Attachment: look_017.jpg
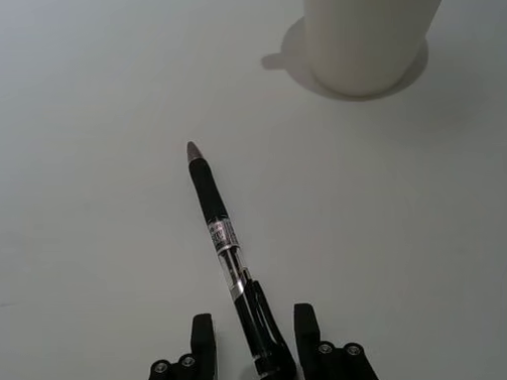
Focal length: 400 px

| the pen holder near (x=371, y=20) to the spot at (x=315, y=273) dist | 12.3 cm |
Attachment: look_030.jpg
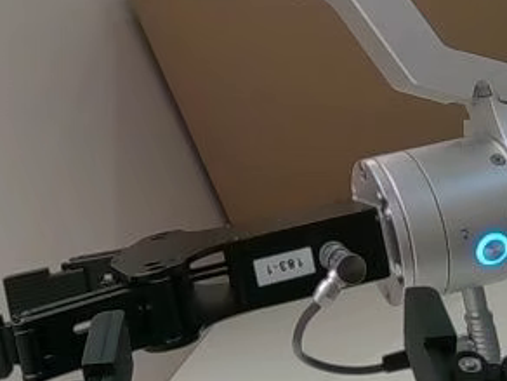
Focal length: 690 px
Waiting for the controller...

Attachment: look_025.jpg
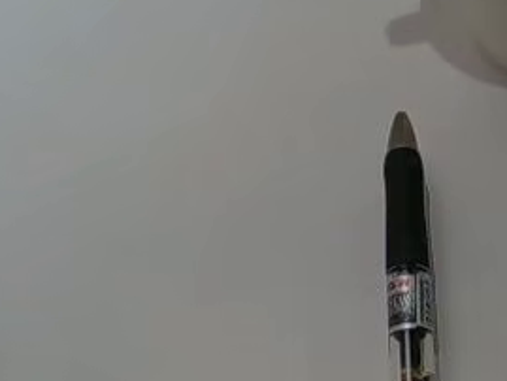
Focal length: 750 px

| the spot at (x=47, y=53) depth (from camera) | 31.0 cm |
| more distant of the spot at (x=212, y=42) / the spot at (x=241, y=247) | the spot at (x=212, y=42) |
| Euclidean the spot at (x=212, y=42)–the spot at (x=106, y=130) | 5.0 cm |
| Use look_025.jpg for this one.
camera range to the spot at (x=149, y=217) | 25.1 cm |
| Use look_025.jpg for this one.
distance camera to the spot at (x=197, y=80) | 27.7 cm |
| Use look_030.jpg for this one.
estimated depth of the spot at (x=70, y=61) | 85.3 cm |
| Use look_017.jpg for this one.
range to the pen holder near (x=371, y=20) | 19.1 cm |
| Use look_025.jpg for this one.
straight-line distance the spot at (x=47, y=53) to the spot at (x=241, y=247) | 12.7 cm |
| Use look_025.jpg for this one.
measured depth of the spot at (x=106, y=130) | 27.7 cm |
